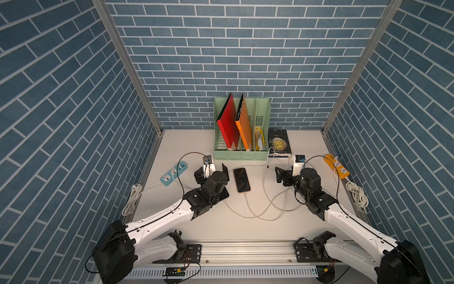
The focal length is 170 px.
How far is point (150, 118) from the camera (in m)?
1.169
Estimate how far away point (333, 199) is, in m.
0.602
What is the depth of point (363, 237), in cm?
47.1
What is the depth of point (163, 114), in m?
1.177
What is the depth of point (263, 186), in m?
0.975
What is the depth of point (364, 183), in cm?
90.2
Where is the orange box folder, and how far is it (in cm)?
(242, 121), 87.4 cm
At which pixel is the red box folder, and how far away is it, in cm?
(227, 122), 86.0 cm
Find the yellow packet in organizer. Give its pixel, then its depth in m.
(259, 139), 1.118 m
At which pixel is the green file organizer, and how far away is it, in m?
(258, 110), 1.057 m
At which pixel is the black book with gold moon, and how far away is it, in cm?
(277, 138), 114.8 cm
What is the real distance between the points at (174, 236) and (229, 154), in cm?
49.9
